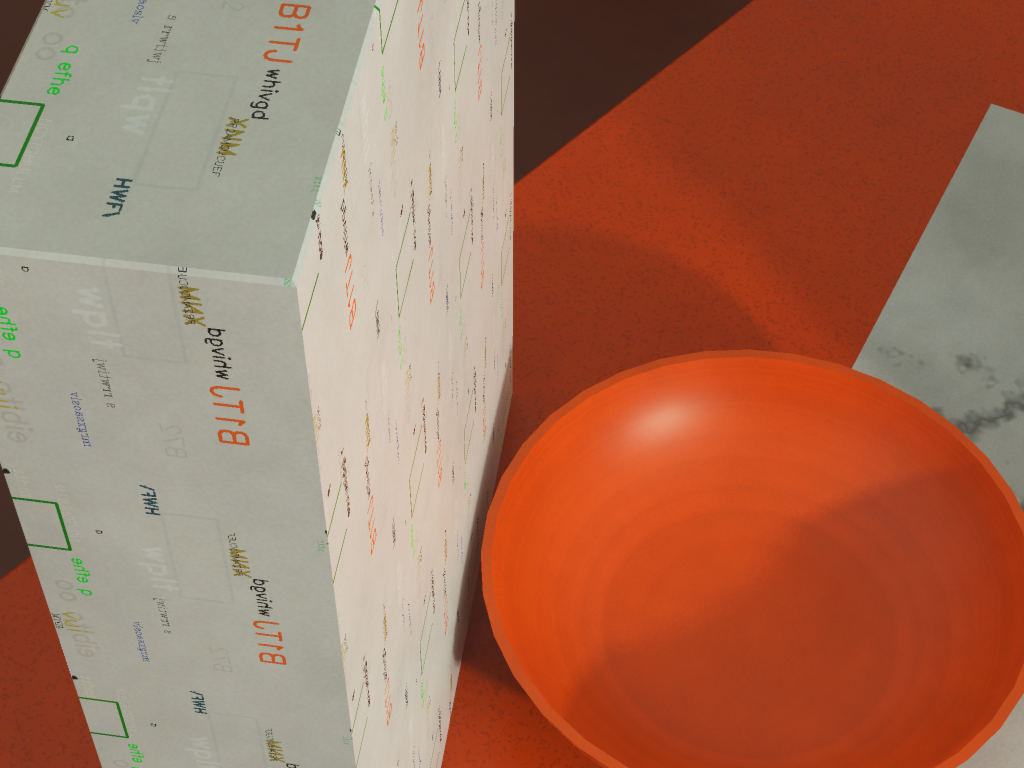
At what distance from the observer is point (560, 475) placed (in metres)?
0.574

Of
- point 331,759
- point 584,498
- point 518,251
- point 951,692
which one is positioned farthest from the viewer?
point 518,251

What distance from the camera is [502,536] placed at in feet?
1.801

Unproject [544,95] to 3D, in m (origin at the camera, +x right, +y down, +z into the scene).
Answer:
(0.029, -0.259, 1.718)

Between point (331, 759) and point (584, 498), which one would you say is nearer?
point (331, 759)

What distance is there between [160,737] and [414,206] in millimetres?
117

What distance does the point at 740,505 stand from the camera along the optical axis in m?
0.592

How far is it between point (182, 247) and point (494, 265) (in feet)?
0.840

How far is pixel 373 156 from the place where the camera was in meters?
0.321

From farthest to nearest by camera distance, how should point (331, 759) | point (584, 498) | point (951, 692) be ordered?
point (584, 498)
point (951, 692)
point (331, 759)

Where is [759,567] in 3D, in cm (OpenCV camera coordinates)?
(7.5, 5.6, 57.8)

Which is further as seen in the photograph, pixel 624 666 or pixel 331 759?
pixel 624 666

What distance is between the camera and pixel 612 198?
0.685 metres

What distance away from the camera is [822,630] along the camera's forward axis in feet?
1.849

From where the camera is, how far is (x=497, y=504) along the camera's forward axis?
550 millimetres

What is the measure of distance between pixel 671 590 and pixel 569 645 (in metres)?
0.040

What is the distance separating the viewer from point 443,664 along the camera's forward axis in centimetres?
51.5

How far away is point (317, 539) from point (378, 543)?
0.184ft

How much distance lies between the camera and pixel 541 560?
563 millimetres

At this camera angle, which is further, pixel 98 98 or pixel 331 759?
pixel 331 759

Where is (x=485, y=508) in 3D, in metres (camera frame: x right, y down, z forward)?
(-0.008, 0.038, 0.581)

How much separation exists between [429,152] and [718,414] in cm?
23.2

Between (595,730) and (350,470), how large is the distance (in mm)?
215
